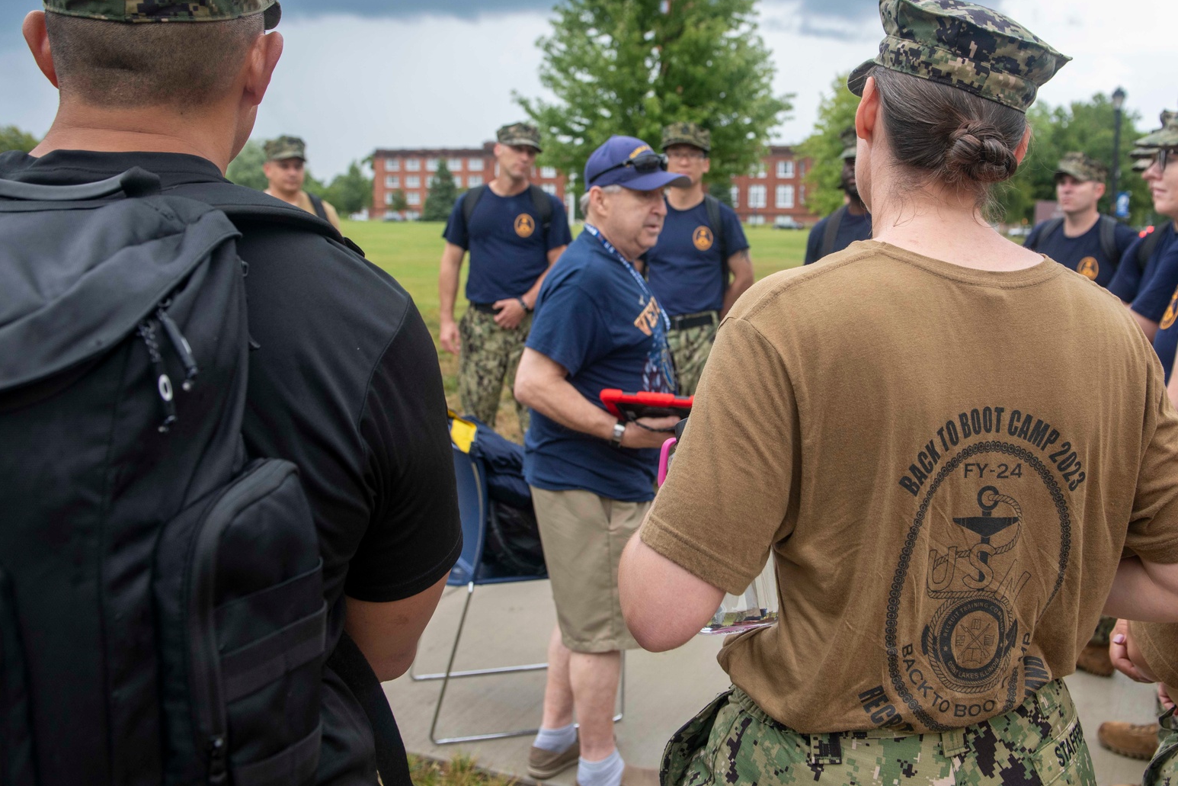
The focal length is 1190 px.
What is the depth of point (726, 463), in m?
1.232
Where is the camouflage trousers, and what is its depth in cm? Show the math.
Position in the image: (489, 364)
Endpoints: (488, 312), (491, 424)
Size in pixels = √((491 - 488)² + (424 - 312)²) = 112 px
Actual size ≈ 40.7 cm
Distance = focal length · actual size / size in pixels = 1190 · 40.7 / 112 = 432.4 cm
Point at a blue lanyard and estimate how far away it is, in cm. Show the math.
Position in the image: (629, 271)
Endpoints: (587, 222), (672, 328)
Size in pixels = √((672 - 587)² + (328 - 222)²) = 136 px
Actual size ≈ 27.1 cm
Distance = focal length · actual size / size in pixels = 1190 · 27.1 / 136 = 237.1 cm
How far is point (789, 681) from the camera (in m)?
1.302
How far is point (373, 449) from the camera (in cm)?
120.3
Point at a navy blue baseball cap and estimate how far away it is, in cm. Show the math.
Position in the image: (629, 166)
Endpoints: (588, 160), (687, 175)
Size in pixels = √((687 - 588)² + (175 - 160)²) = 100 px
Actual size ≈ 20.2 cm
Distance = focal length · actual size / size in pixels = 1190 · 20.2 / 100 = 240.4 cm
